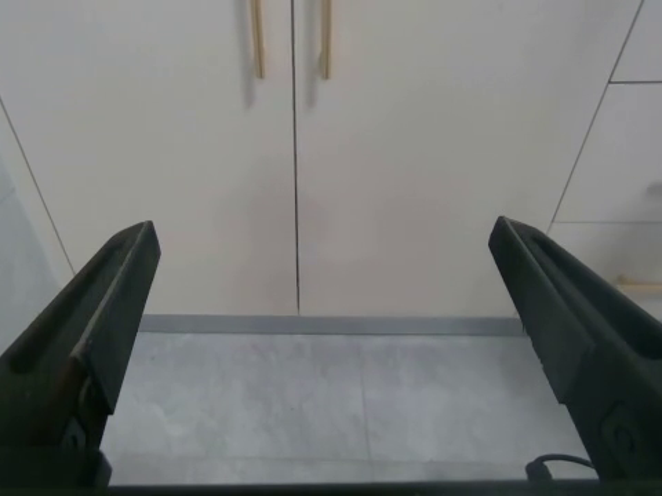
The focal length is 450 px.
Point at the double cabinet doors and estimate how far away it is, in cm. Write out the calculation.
Position in the image: (433, 152)
Endpoints: (26, 157), (575, 157)
Span in pixels = 575 − 26 = 549 px
Actual span ≈ 82.1 cm
Depth = focal length × actual span / span in pixels = 450 × 82.1 / 549 = 67.3 cm
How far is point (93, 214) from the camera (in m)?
0.745
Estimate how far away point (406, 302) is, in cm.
85.5
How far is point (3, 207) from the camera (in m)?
0.693
